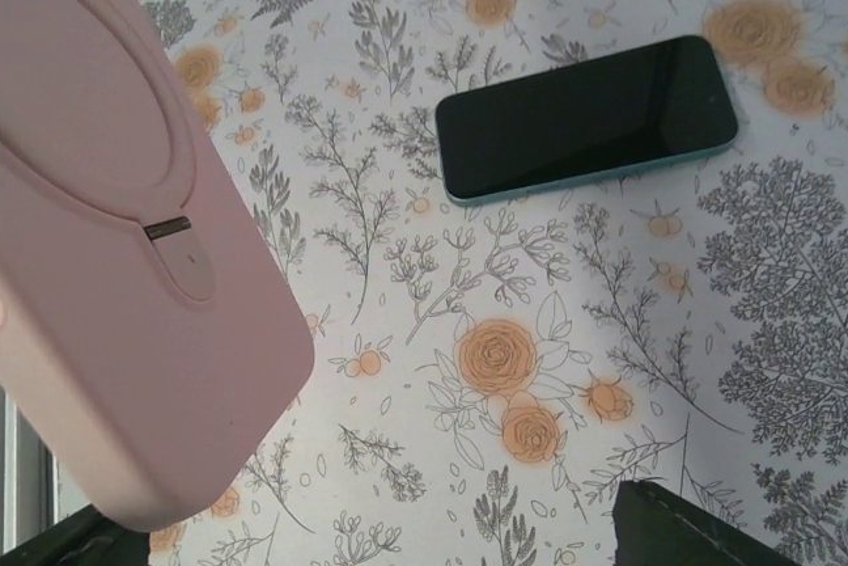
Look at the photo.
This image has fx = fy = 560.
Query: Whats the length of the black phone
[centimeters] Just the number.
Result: 14.6
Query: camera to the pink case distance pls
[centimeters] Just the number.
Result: 8.5
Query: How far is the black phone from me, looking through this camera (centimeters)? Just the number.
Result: 29.3
